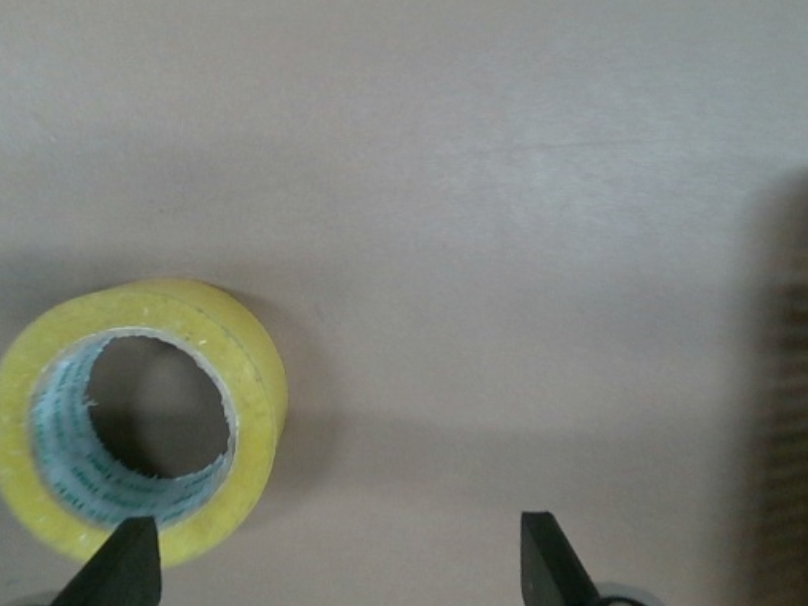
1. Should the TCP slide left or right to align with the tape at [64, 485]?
Left
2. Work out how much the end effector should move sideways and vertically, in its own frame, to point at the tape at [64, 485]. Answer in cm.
Left by 11.3cm, down by 2.2cm
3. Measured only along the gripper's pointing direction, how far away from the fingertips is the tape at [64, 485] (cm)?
7.6cm
